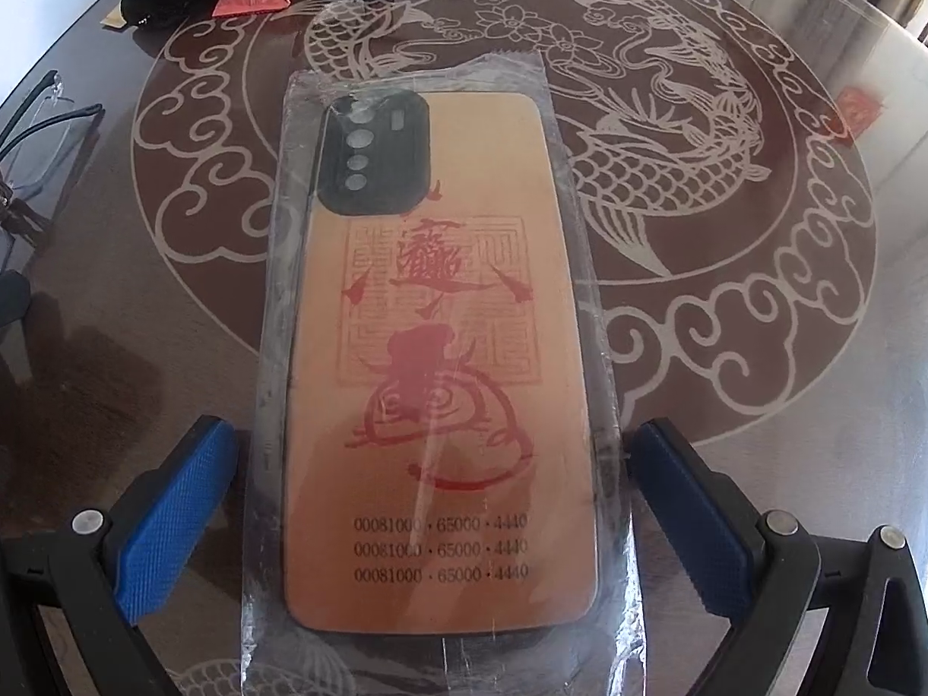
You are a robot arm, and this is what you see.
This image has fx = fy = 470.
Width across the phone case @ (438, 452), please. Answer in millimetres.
73 millimetres
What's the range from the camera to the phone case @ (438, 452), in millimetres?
102 millimetres
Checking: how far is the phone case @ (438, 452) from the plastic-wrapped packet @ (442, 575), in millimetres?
29 millimetres
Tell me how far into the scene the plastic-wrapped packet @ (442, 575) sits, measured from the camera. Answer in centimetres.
9.0 centimetres
